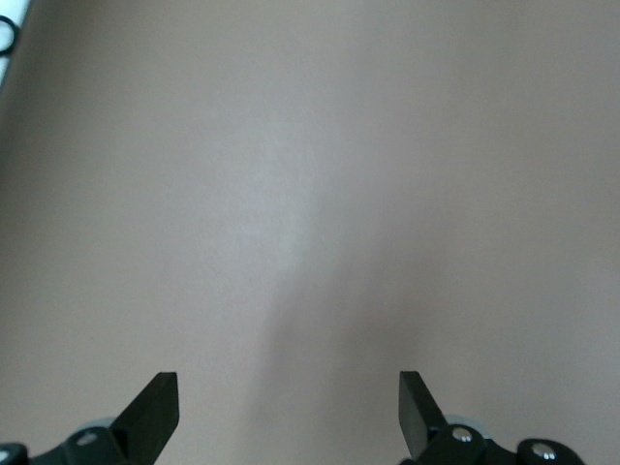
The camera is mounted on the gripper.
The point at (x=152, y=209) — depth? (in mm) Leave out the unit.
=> 377
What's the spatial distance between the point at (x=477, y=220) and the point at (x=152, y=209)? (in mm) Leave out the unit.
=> 329
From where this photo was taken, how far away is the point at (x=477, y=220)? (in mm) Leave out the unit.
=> 383
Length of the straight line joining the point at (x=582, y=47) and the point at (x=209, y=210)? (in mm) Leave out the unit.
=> 427
